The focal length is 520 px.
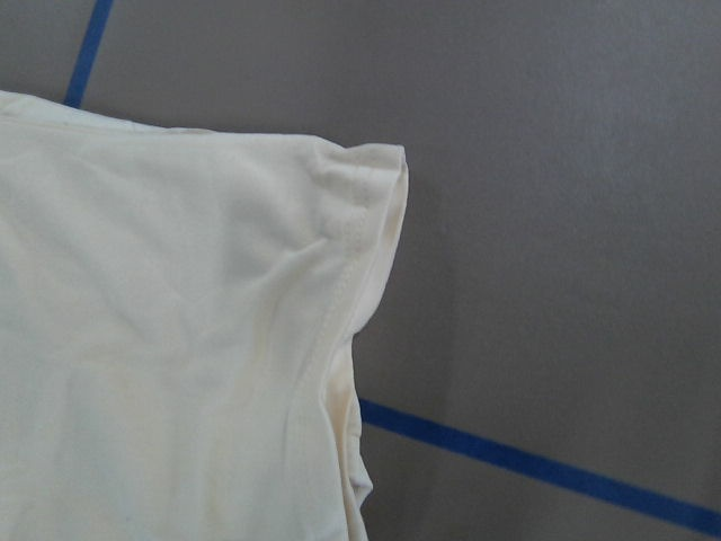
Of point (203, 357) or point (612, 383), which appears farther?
point (203, 357)

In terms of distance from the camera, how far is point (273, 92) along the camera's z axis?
0.840ft

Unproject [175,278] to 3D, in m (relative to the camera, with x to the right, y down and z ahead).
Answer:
(-0.089, 0.005, 0.247)

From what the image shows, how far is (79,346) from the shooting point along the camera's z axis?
250 mm

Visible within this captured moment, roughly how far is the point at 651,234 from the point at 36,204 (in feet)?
0.943

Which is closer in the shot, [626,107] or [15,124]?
[626,107]

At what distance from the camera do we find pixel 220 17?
265mm

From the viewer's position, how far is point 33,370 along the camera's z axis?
0.827ft

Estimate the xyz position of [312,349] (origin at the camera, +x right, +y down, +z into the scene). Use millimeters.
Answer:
(-21, 35, 226)

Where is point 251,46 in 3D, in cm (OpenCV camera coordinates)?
(-5.5, -11.1, 26.0)

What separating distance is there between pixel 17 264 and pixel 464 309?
0.220m

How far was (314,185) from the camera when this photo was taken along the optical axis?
23.7cm

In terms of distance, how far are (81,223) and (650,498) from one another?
0.929 feet

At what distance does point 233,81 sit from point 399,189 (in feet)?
0.339

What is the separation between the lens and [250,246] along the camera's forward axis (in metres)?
0.242

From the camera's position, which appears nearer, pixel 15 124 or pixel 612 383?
pixel 612 383

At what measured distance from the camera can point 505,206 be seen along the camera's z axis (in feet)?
0.763

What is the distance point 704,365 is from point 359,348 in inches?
5.65

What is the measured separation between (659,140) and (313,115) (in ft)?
0.510

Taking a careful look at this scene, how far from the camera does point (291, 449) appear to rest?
0.724 feet

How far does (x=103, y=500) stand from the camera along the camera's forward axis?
24.0 centimetres
